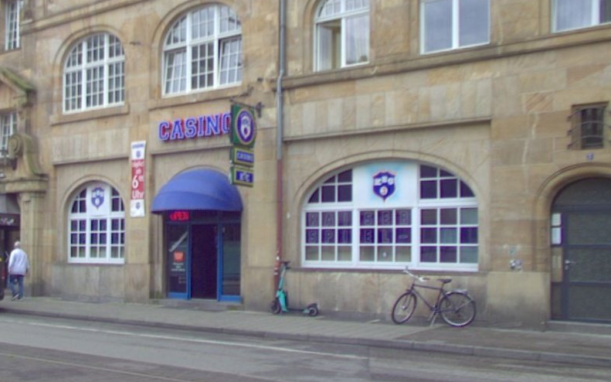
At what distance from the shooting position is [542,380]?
10459mm

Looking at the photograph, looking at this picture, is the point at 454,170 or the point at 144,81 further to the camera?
the point at 144,81

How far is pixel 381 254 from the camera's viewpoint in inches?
712

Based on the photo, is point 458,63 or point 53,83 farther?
point 53,83

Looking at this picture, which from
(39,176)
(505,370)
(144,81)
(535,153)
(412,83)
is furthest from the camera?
(39,176)

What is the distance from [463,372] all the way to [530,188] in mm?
6002

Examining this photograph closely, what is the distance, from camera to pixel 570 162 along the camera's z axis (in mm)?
15559

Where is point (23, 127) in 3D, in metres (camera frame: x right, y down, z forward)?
(-8.90, -1.98, 23.37)

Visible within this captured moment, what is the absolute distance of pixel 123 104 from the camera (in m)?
21.8

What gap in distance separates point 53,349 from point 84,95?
42.1 feet

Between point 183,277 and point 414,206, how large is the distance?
6.54 m

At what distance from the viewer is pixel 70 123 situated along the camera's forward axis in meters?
22.5

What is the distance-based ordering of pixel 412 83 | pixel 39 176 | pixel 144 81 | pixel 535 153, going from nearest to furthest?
pixel 535 153, pixel 412 83, pixel 144 81, pixel 39 176

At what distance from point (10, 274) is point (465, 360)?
13.9 metres

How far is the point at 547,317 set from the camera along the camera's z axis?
1550 centimetres

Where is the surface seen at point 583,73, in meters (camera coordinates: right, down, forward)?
(4.96, -2.07, 15.61)

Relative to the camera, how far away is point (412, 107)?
17.2 metres

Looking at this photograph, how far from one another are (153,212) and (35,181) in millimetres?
5517

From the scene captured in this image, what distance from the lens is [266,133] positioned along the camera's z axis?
18941 millimetres

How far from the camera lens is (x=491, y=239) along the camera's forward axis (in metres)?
16.4

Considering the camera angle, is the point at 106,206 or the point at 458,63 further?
the point at 106,206

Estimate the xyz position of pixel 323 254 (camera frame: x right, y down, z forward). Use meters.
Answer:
(0.36, 1.45, 18.65)

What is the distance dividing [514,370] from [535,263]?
4.86 m
